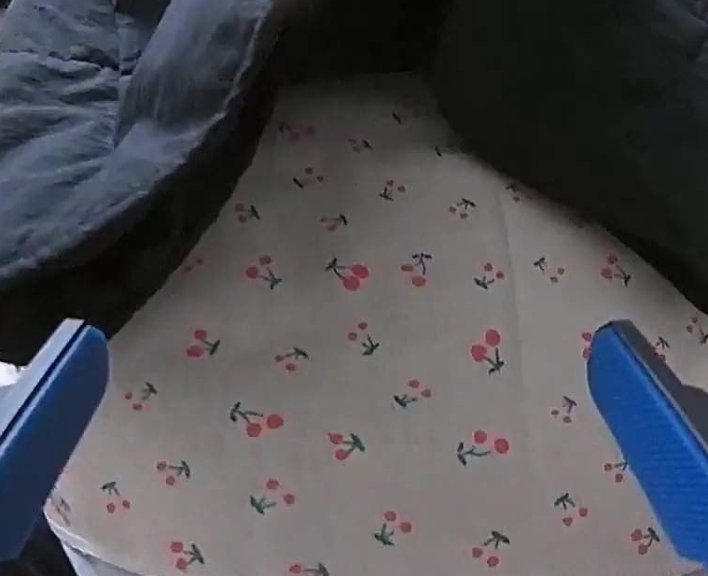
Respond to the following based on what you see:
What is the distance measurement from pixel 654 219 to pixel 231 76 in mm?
192

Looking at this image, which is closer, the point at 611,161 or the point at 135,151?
the point at 135,151

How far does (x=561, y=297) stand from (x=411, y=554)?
124mm

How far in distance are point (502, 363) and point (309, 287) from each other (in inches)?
3.34

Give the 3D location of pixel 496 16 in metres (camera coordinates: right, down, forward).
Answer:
(0.062, -0.114, 0.221)

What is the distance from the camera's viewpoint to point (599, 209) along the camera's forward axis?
24.2 centimetres

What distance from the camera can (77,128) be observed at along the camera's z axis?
0.214 metres

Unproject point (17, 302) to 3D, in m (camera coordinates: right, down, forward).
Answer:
(-0.120, 0.010, 0.182)

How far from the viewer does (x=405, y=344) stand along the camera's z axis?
0.745ft

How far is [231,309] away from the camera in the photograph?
9.13 inches

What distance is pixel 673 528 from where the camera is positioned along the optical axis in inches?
3.06

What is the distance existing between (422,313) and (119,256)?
0.393 ft

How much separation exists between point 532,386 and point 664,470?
13.2 centimetres

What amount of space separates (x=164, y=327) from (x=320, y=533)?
10.1 cm

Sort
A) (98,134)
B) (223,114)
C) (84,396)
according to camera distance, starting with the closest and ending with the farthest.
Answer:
(84,396) → (223,114) → (98,134)

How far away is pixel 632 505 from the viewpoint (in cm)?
19.3

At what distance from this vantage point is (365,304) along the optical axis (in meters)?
0.236

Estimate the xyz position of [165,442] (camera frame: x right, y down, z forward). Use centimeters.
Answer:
(-6.7, 5.9, 19.8)

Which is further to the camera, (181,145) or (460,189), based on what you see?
(460,189)

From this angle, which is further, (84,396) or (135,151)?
(135,151)

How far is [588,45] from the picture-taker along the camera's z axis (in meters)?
0.250

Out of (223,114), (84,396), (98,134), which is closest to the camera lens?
(84,396)

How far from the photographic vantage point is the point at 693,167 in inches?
9.48
